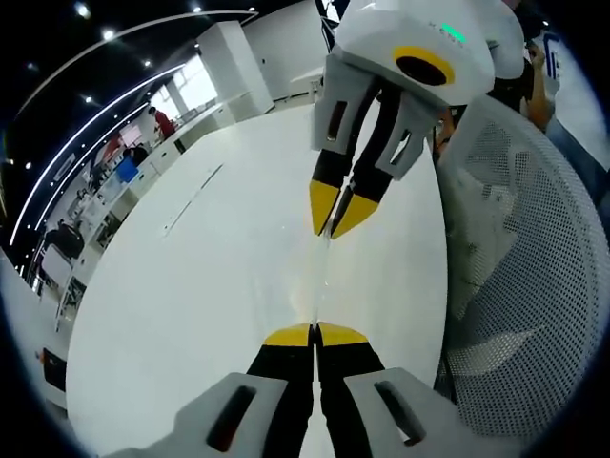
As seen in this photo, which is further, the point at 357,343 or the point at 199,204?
the point at 199,204

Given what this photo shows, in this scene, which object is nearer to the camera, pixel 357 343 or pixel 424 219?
pixel 357 343

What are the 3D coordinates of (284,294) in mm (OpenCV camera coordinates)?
(-32, 78, 244)

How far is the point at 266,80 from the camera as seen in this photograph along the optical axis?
3.98 metres

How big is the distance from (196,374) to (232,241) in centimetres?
22.7

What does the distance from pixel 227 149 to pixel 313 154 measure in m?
0.42

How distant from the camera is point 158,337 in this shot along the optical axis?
24.2 cm

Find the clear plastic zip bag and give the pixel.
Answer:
(321, 277)

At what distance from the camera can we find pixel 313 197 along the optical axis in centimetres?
14.6

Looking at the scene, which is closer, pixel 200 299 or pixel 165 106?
pixel 200 299

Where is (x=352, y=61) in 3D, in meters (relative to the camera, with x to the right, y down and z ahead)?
(0.023, -0.094, 0.081)

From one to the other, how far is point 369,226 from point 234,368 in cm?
25.6

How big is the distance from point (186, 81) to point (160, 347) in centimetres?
645.2

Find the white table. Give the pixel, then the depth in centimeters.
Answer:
(192, 286), 29.4 centimeters

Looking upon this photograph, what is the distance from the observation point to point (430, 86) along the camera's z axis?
0.229 feet

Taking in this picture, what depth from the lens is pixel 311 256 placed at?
26.9 centimetres

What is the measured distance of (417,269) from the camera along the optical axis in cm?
21.0

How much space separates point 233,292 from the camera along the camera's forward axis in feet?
0.87

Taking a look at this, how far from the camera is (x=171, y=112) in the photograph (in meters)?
4.24
